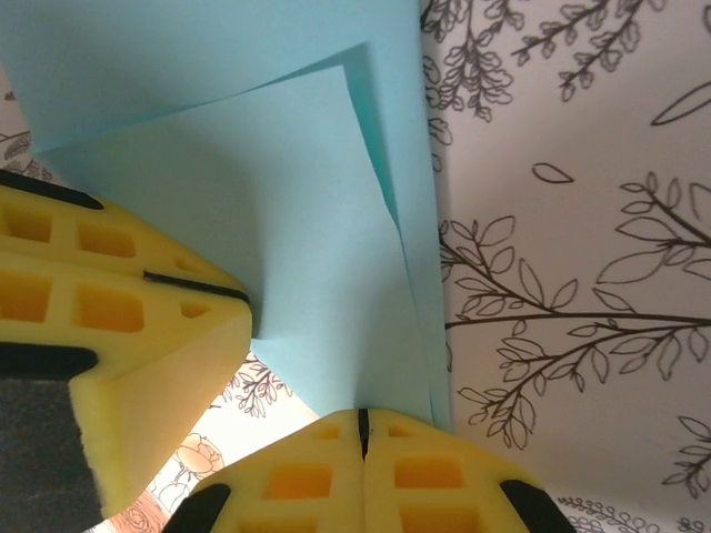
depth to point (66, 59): 91 millimetres
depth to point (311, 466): 71 millimetres
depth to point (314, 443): 75 millimetres
